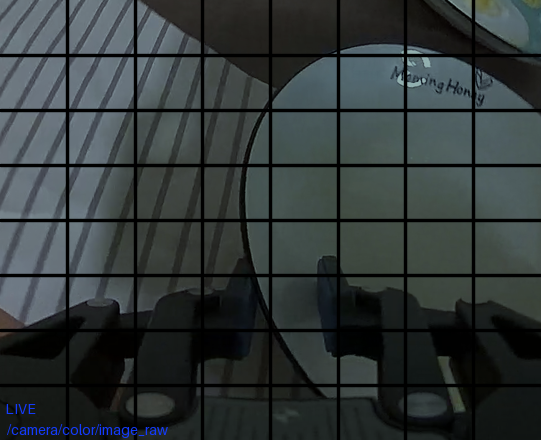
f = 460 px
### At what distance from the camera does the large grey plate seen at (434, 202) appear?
20.8cm

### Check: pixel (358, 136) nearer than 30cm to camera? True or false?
true

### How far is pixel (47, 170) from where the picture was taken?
17.3cm

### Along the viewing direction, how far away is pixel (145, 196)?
18.2cm

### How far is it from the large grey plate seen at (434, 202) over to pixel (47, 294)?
17.1cm

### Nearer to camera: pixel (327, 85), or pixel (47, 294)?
pixel (47, 294)

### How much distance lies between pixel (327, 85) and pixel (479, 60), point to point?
17.0cm

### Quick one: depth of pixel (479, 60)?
29.4cm

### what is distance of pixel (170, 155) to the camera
19.3cm

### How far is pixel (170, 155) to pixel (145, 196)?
2.2cm

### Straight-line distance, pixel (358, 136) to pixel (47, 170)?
13.5cm

